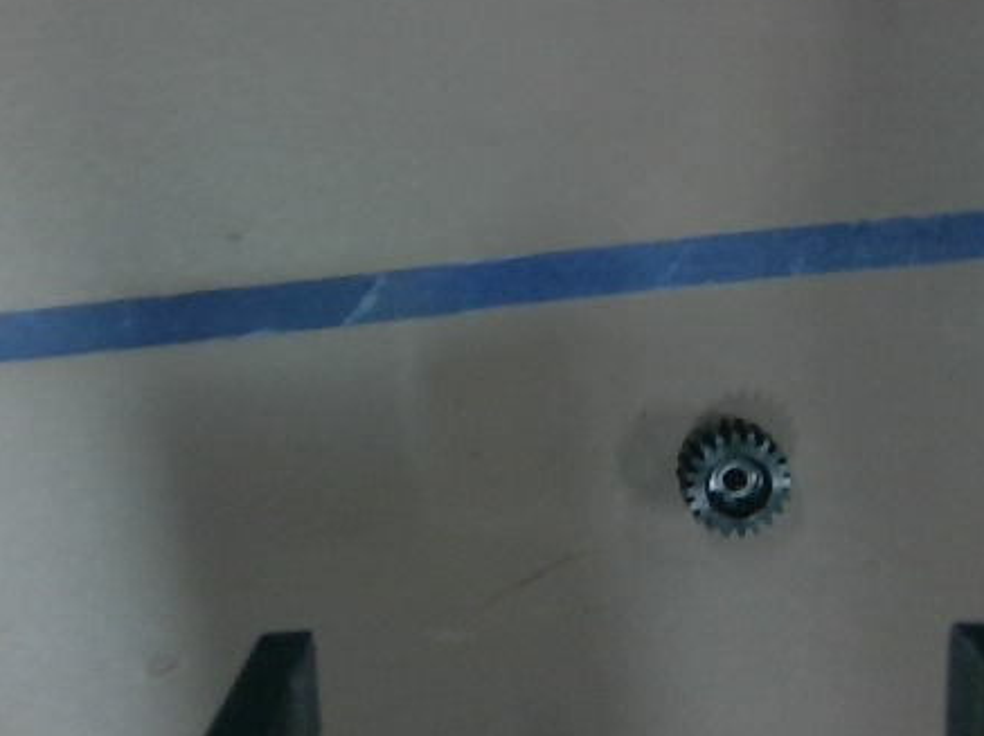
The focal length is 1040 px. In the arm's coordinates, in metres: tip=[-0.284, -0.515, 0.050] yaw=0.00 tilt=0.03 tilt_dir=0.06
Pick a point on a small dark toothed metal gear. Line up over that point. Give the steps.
Small dark toothed metal gear: pixel (735, 480)
Where the gripper would land: (598, 522)
Gap right in the picture: about 0.028 m
Gap up in the picture: about 0.009 m
Picture right, in the arm's axes = (cos(yaw), sin(yaw)) = (cos(0.00), sin(0.00)) = (1.000, 0.000)
Picture up, in the arm's axes = (-sin(yaw), cos(yaw)) = (0.000, 1.000)
Move = gap right * picture right + gap up * picture up = 0.028 * (1.000, 0.000) + 0.009 * (0.000, 1.000) = (0.028, 0.009) m
Target = tip + move = (-0.284, -0.515) + (0.028, 0.009) = (-0.256, -0.506) m
Distance to move = sqrt(0.028^2 + 0.009^2) = 0.029 m
Lined up already (within 0.02 m)? 0.029 >= 0.02, so no
